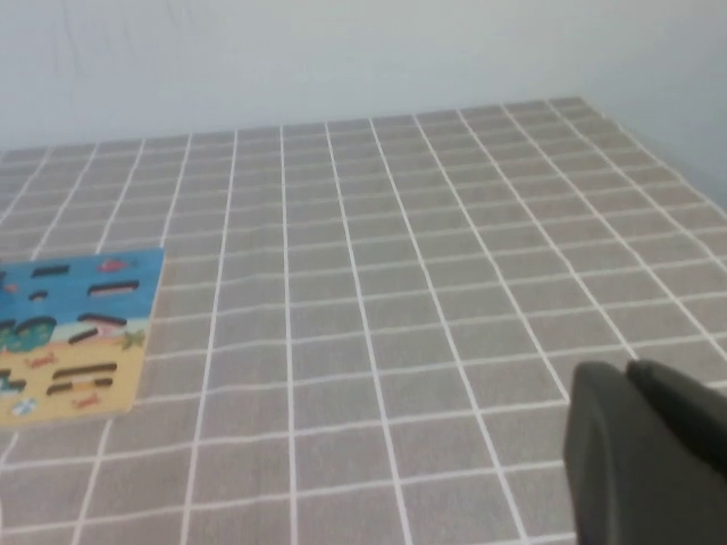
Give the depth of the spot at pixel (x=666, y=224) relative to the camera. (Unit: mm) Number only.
519
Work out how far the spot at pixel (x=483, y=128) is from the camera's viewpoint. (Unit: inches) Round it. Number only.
28
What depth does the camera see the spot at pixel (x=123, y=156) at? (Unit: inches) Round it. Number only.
28
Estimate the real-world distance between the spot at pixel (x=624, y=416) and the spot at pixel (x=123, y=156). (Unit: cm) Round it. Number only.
69
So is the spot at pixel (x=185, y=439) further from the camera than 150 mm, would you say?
yes
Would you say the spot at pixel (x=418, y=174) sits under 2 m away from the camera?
yes
